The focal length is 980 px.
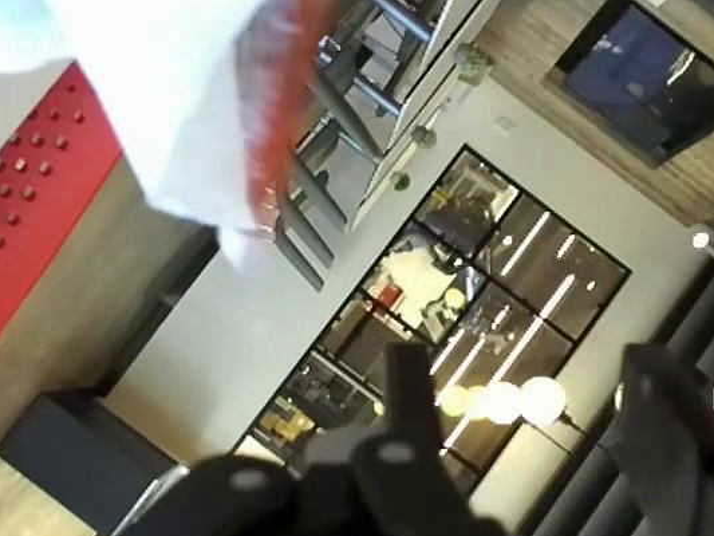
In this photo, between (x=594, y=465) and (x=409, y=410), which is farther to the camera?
(x=594, y=465)

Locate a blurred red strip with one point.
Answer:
[294, 3]

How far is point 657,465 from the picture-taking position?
155 millimetres

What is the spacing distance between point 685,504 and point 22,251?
379mm

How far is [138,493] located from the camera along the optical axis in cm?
511.6

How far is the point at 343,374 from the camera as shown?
5.948 meters

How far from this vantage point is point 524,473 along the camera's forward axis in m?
6.002

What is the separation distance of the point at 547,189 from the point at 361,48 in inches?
70.73

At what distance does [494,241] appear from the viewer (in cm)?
600.4

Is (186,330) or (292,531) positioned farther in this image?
(186,330)

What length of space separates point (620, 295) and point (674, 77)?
5.394 ft

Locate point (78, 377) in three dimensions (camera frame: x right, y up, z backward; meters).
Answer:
(-1.550, -0.610, -5.429)

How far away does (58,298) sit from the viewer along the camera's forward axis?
13.659 feet

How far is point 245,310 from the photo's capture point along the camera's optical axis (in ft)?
19.174

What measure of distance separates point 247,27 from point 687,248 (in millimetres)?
6224

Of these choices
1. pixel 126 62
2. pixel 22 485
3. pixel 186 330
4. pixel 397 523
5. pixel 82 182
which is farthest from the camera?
pixel 186 330

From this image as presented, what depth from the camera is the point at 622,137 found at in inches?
219.11

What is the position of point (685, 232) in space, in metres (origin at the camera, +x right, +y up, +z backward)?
(1.992, 0.212, -6.007)
